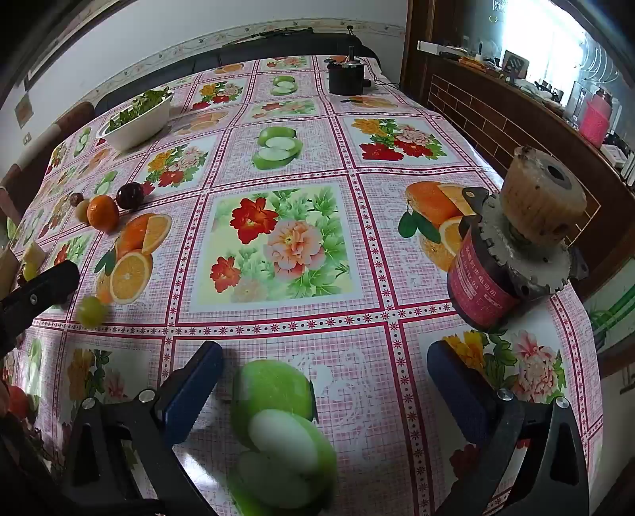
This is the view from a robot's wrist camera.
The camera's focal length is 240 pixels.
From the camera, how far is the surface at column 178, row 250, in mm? 149 mm.
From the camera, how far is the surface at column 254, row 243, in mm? 151 mm.
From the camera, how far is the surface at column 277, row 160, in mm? 202 mm.
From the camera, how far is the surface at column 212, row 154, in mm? 215 mm.
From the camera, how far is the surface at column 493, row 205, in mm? 90 mm.
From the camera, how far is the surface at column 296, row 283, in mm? 135 mm.
